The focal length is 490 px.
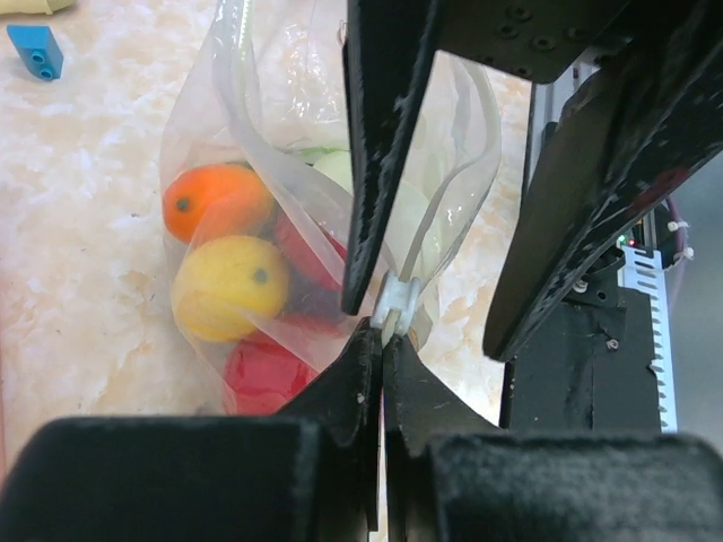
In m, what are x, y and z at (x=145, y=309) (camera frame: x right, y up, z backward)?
(-0.152, -0.027, -0.348)

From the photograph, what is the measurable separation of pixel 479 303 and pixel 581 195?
29.5cm

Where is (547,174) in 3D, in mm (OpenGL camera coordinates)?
(46, 24, -119)

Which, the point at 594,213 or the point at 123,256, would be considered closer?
the point at 594,213

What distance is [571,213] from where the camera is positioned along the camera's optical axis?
0.329 ft

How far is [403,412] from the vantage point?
0.079 meters

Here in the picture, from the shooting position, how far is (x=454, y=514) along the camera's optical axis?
0.030m

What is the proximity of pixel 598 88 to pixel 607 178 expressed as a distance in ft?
0.092

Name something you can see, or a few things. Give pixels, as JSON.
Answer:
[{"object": "food", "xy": [227, 282]}]

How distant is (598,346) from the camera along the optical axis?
37.2 centimetres

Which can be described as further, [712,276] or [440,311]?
[712,276]

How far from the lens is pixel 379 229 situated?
10.8 cm

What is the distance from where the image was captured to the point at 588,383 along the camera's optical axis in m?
0.358

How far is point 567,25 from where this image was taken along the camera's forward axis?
0.109 m

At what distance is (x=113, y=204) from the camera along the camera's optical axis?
38.6 centimetres

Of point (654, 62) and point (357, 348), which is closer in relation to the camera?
point (654, 62)

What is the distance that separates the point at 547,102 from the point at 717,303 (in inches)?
10.14

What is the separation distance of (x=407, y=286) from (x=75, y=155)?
0.385m
